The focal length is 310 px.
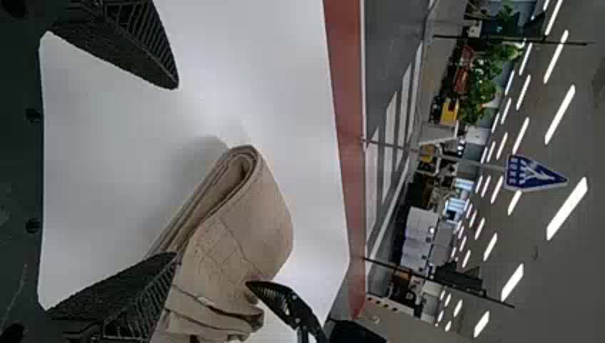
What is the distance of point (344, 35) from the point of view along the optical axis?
2.60 m

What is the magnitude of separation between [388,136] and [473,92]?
5.68 metres

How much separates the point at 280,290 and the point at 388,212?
656.1cm

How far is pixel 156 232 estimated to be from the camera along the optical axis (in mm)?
281

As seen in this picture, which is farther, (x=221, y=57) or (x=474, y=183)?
(x=474, y=183)

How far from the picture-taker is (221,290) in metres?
0.34

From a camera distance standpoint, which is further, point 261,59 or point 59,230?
point 261,59

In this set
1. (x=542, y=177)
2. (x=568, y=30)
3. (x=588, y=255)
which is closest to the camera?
(x=542, y=177)

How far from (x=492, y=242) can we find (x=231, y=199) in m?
8.68

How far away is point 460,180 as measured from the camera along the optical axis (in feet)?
29.52

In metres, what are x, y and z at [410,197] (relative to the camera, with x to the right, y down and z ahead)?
(2.968, 0.763, 8.520)

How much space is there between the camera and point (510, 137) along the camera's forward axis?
8256 millimetres

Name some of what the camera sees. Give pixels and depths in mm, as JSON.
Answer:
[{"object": "blue triangular sign", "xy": [534, 173], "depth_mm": 2768}]

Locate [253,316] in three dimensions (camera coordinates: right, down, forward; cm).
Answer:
(-6.0, 17.7, 37.2)

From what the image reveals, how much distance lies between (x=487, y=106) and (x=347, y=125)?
797.5cm

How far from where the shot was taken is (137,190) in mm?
254

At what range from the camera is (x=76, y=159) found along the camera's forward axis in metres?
0.21

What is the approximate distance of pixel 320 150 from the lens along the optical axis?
22.95 inches
